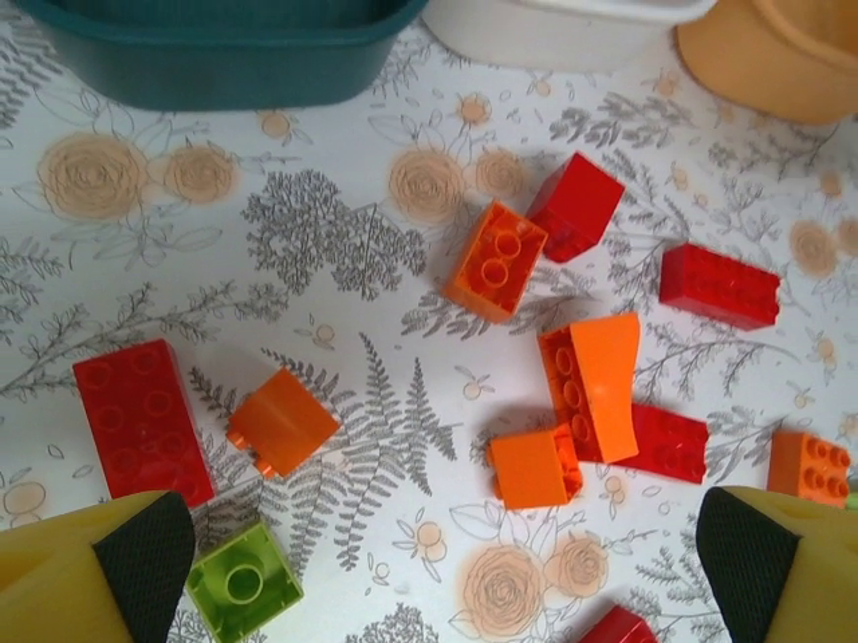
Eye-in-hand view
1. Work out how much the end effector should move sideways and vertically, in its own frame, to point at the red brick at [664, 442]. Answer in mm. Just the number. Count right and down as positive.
(109, 90)
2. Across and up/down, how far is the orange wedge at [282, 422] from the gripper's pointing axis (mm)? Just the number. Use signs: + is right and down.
(-59, 47)
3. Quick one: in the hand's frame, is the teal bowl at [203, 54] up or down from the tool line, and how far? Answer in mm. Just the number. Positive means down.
-77
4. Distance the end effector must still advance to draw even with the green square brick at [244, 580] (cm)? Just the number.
5.8
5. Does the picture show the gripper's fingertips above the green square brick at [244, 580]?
Yes.
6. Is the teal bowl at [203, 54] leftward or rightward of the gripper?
left
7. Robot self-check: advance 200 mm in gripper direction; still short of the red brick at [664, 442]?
No.
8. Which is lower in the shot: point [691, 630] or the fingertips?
Point [691, 630].
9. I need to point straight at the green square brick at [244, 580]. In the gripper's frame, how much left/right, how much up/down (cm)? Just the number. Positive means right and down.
(-7.0, 9.4)
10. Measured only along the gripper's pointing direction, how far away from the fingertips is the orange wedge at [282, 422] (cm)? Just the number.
8.9
